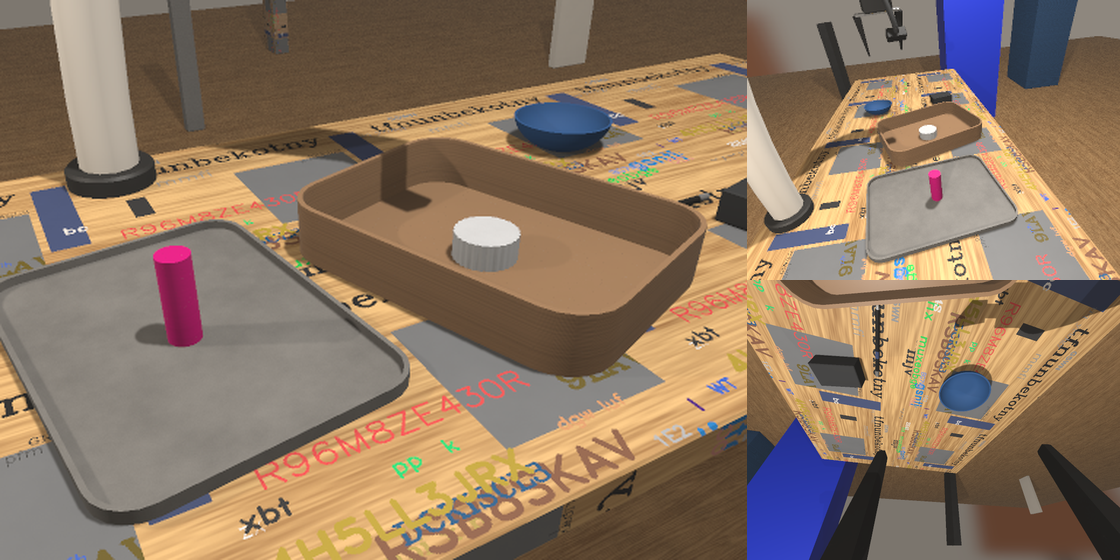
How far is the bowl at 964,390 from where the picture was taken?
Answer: 372 millimetres
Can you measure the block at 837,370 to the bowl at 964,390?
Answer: 267 millimetres
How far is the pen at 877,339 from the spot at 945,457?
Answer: 502 millimetres
